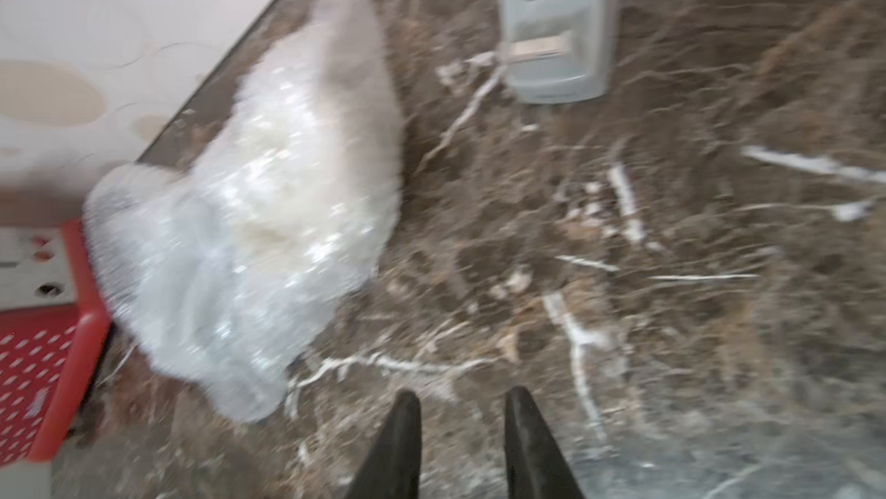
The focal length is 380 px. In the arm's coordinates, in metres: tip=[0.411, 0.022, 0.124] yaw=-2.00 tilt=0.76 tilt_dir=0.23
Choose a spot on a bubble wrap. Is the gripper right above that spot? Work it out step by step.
Bubble wrap: at (230, 251)
Going straight down, the gripper lands at: (578, 323)
Error right in the picture ≈ -0.212 m
Error up in the picture ≈ 0.031 m
Picture right, in the arm's axes = (cos(yaw), sin(yaw)) = (cos(-2.00), sin(-2.00)) = (-0.416, -0.909)
Picture up, in the arm's axes = (-sin(yaw), cos(yaw)) = (0.909, -0.416)
Move = error right · picture right + error up · picture up = -0.212 · (-0.416, -0.909) + 0.031 · (0.909, -0.416) = (0.116, 0.180) m
New position = tip + move = (0.411, 0.022) + (0.116, 0.180) = (0.527, 0.202) m
Length of the move = √(0.116² + 0.180²) = 0.214 m
Lined up (within 0.02 m)? 0.214 ≥ 0.02, so no
